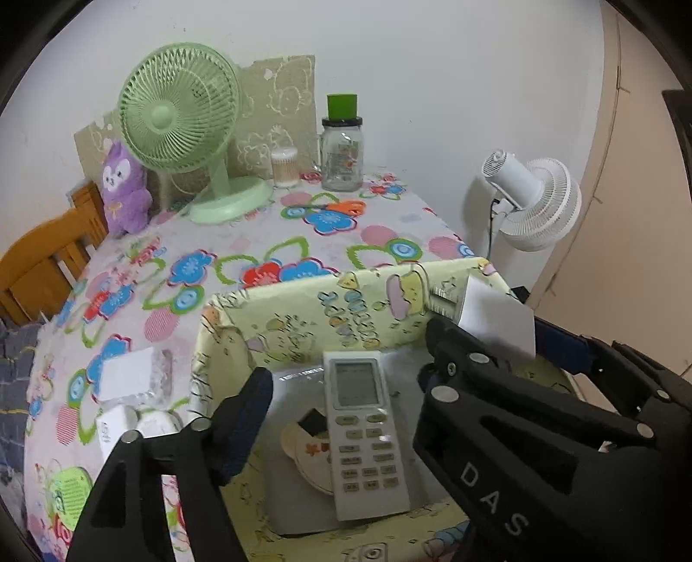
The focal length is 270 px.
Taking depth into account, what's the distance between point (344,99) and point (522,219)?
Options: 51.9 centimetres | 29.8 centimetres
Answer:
51.9 centimetres
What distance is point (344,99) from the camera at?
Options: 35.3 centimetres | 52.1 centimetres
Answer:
35.3 centimetres
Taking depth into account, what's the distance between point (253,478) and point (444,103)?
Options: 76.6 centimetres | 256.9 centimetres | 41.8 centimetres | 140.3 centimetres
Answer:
76.6 centimetres
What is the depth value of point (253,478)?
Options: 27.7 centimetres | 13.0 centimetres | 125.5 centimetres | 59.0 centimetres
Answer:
13.0 centimetres
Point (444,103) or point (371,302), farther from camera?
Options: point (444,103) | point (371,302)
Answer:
point (444,103)
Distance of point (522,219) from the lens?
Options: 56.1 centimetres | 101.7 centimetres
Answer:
56.1 centimetres
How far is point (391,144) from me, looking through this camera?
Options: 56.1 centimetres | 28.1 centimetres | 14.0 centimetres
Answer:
56.1 centimetres
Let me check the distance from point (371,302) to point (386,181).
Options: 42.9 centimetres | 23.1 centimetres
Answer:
42.9 centimetres
